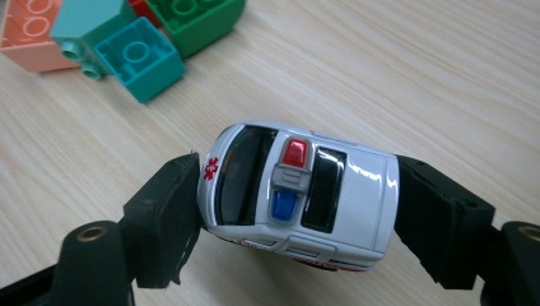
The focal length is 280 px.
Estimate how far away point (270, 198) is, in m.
0.066
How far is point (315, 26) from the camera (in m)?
0.174
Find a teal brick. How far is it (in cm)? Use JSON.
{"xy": [136, 58], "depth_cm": 14.9}
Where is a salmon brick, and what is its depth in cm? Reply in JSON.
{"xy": [32, 35], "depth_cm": 14.8}
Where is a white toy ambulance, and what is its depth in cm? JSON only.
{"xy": [299, 194], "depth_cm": 6.5}
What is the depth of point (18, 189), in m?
0.143
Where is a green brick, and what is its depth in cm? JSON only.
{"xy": [196, 19], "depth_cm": 14.6}
